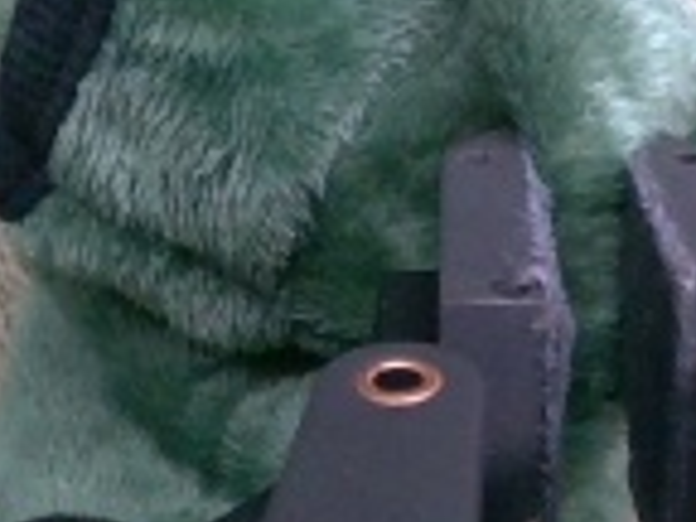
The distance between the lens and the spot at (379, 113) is 13 centimeters.
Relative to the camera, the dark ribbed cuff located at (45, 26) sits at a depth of 13 centimeters.
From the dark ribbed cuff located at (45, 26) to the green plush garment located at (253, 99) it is 3 centimeters.
